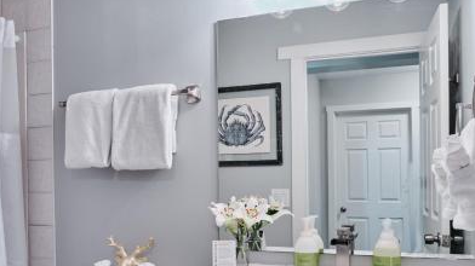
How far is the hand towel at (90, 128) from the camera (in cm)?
193.1
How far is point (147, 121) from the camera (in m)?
1.849
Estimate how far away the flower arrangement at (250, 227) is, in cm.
172.2
